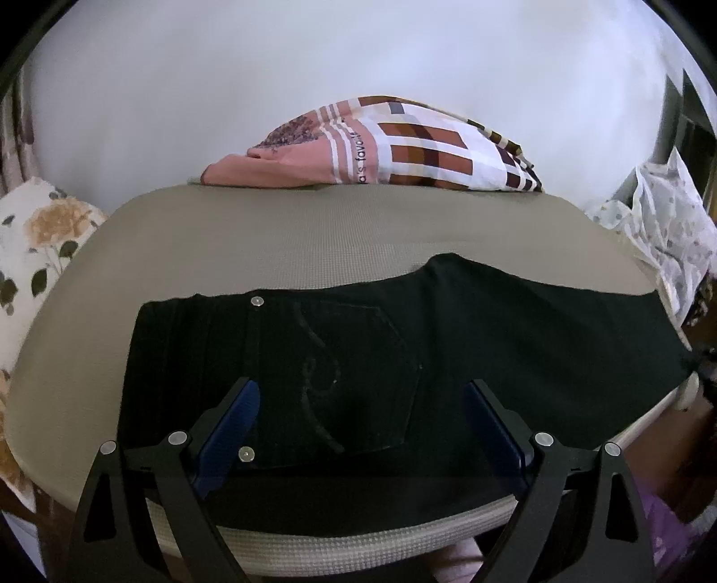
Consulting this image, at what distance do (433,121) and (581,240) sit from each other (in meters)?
0.395

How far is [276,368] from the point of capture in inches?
6.90

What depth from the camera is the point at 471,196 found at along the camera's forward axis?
47.2cm

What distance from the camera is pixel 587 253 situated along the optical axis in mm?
391

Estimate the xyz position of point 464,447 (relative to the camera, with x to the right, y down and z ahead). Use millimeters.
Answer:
(72, 98, 160)

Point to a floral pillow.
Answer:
(36, 241)

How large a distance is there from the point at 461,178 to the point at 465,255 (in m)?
0.229

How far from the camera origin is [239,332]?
0.603 ft

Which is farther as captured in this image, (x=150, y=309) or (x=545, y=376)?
(x=545, y=376)

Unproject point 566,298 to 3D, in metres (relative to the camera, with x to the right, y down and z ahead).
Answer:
(0.262, -0.006, 0.278)

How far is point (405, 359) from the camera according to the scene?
0.660 feet

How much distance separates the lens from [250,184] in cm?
44.3

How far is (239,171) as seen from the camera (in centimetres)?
43.1

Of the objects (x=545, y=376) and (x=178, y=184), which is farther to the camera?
(x=178, y=184)

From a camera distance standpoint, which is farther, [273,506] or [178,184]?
[178,184]

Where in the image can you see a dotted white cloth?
(667, 224)

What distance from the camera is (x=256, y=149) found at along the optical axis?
436mm

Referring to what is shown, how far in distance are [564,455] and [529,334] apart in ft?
0.688

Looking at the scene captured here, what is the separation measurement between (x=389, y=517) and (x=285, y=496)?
5.9cm
